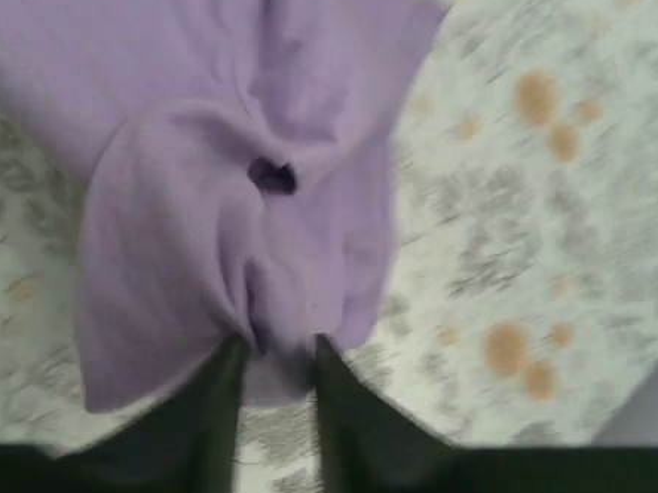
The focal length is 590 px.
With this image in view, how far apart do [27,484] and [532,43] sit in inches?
18.23

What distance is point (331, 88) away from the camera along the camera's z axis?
272mm

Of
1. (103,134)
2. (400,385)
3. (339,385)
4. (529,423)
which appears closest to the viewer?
(339,385)

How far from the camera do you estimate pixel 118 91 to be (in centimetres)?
23.4

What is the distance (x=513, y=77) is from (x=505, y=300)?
6.19 inches

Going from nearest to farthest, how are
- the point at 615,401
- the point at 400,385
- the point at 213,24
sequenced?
the point at 213,24
the point at 400,385
the point at 615,401

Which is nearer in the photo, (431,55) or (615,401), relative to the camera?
(431,55)

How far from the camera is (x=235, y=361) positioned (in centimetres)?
13.1

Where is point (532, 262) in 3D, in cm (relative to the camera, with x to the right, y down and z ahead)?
(14.5, 1.2, 43.1)

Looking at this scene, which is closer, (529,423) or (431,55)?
(431,55)

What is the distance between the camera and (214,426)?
0.096 metres

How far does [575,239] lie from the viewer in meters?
0.452

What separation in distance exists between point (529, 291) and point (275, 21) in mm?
263

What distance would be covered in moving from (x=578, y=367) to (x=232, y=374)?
0.393 meters

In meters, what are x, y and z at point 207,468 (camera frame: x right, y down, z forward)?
(-0.019, 0.034, 0.088)

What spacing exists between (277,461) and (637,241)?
0.340m

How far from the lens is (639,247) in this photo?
486mm

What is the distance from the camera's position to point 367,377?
1.194 ft

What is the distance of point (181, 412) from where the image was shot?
0.091 m

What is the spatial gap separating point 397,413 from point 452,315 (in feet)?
1.018

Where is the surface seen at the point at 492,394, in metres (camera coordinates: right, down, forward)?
(0.113, 0.103, 0.411)

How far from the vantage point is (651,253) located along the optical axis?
49.2 centimetres

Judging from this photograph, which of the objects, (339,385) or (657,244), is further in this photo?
(657,244)
